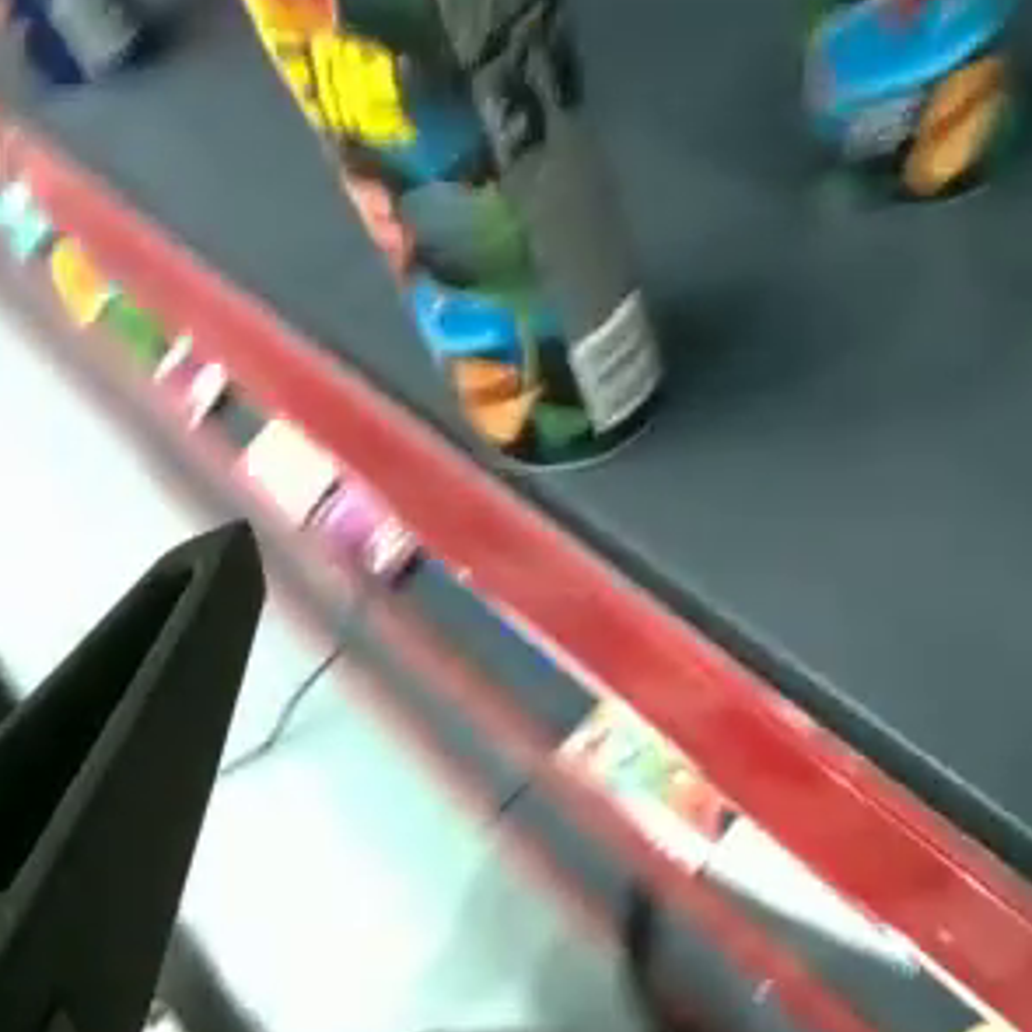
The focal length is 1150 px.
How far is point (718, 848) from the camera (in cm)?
70.3
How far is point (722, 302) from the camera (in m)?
0.360
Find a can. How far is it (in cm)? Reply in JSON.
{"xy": [421, 57], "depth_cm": 21.7}
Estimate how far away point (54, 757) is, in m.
0.092
